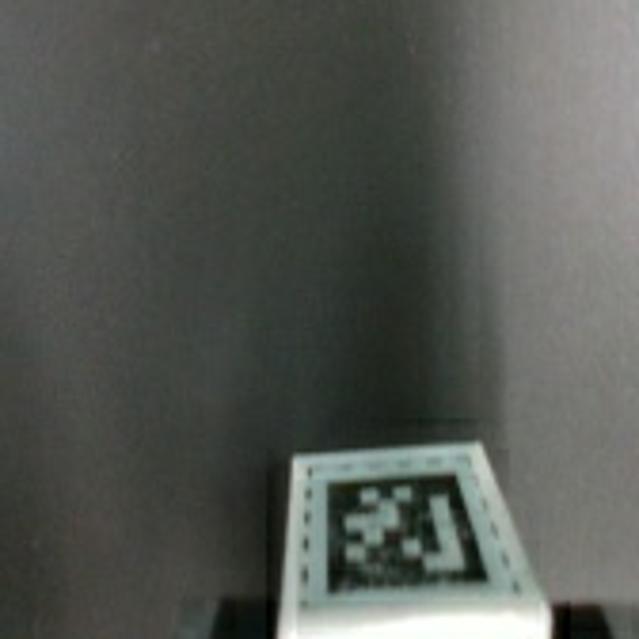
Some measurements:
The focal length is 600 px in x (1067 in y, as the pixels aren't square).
### I need to know if pixel 256,192 is closer than 6 cm to the camera. Yes or no?
No.

### How far does the camera sit from pixel 359,51?
That's 9.0 cm.

### How far away from the viewer does pixel 621,165 sit?
9.2 cm.

### Does the gap between the lens and pixel 85,367 exceed 20 cm? Yes or no?
No.

### Please report the distance between the lens and pixel 108,625.
Roughly 10.2 cm.

### distance camera pixel 637,530
I'd estimate 10.0 cm.

### camera to pixel 583,583 distance pls
Close to 10.2 cm.

### Estimate how far pixel 256,192 lies from pixel 359,51 in the physical scene.
Close to 2.0 cm.

